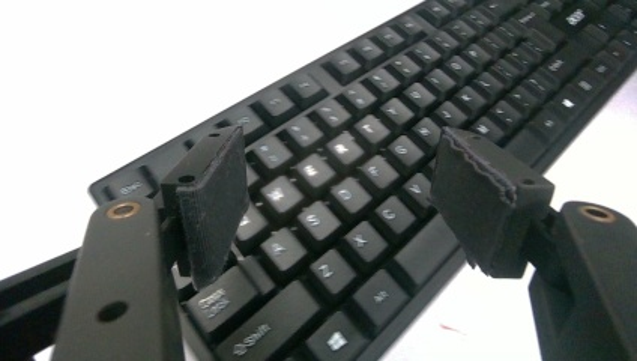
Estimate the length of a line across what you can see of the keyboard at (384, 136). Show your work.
True size ~ 13.2 cm
Opposite edges: (336, 50), (457, 268)
Size in the image = sqrt((457 - 336)**2 + (268 - 50)**2) = 249 px
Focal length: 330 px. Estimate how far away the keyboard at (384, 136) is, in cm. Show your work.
Distance = focal length * true size / size in the image = 330 * 13.2 / 249 = 17.5 cm
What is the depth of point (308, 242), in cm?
13.4
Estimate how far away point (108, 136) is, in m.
0.165
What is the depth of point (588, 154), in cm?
19.8
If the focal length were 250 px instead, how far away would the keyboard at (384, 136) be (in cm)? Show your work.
Distance = focal length * true size / size in the image = 250 * 13.2 / 249 = 13.3 cm
